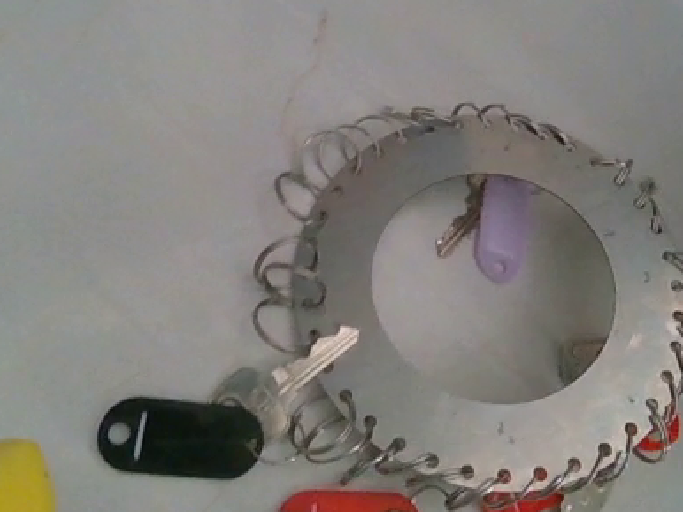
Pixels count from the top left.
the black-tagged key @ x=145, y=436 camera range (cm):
20.3
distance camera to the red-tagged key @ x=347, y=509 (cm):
21.9
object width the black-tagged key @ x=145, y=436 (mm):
21
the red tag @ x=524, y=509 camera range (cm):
24.0
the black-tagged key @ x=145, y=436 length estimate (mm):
47
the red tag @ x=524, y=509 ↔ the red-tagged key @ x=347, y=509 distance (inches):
2.5
